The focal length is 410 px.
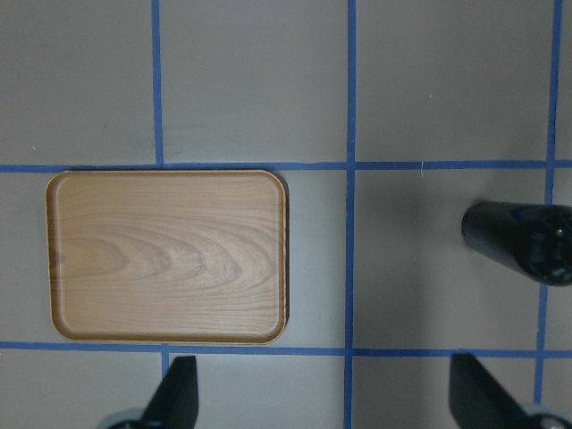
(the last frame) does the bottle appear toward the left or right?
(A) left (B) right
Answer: (B) right
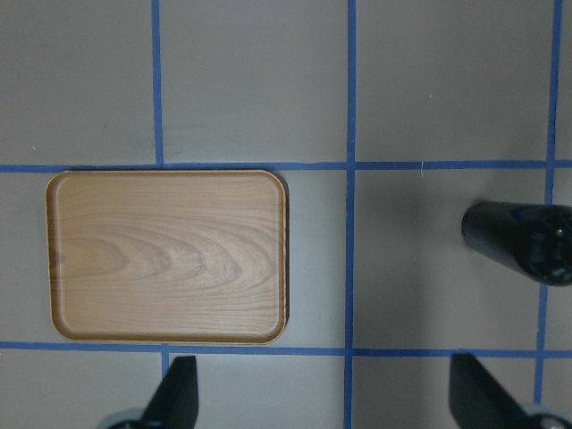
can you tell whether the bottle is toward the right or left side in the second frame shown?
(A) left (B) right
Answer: (B) right
